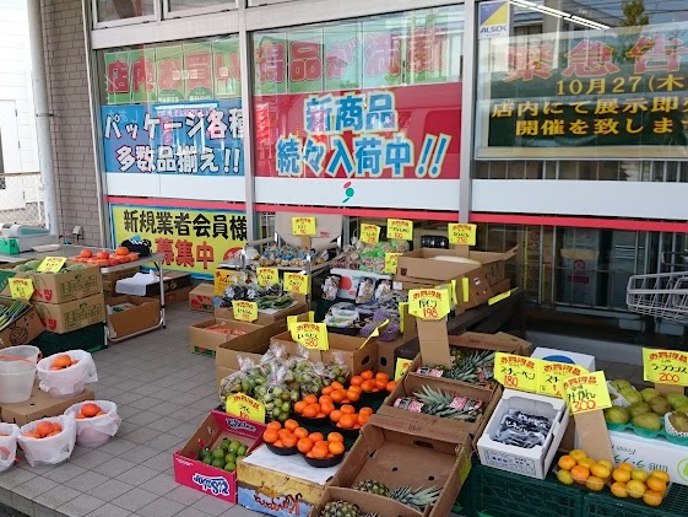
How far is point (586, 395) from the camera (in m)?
3.795
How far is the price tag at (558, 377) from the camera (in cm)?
414.1
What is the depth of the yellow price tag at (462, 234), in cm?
680.5
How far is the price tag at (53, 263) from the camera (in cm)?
706.6
